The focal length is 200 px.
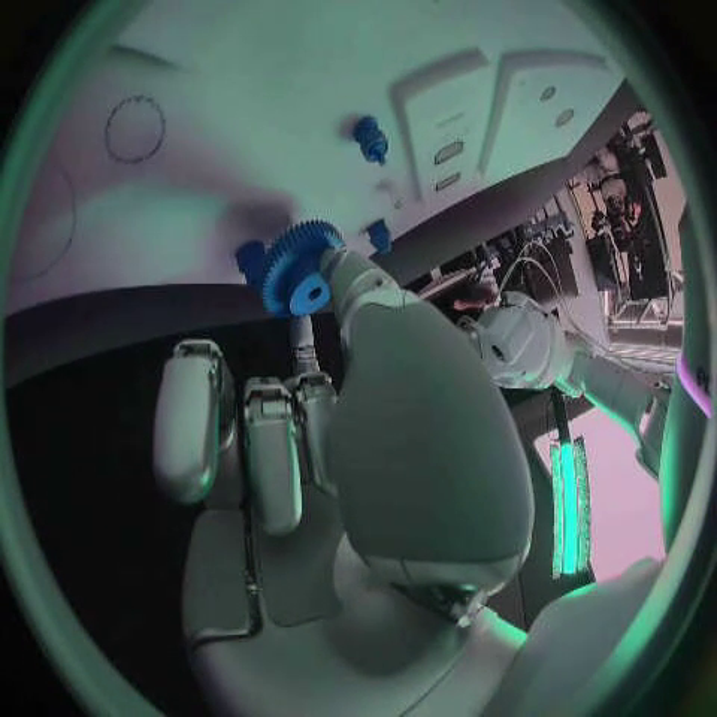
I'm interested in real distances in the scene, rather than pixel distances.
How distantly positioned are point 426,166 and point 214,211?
0.136m

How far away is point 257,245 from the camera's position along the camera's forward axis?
0.122m

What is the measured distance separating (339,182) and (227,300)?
0.508 feet

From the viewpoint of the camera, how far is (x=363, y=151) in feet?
0.267

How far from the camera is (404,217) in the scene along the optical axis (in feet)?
0.613

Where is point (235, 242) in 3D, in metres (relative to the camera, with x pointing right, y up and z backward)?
(-0.078, 0.061, -0.113)

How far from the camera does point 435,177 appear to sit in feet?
0.416

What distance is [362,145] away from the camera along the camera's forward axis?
80 mm

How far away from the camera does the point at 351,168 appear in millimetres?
103

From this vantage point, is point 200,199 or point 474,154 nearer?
point 200,199

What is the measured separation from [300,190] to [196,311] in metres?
0.151

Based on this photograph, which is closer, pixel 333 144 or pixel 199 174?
pixel 199 174

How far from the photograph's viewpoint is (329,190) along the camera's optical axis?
114mm

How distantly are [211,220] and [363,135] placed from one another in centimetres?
8.8

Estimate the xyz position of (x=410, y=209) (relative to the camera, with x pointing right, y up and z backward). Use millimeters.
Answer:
(57, 118, -176)

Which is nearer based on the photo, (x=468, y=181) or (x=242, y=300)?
(x=468, y=181)

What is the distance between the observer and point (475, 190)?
0.551 ft
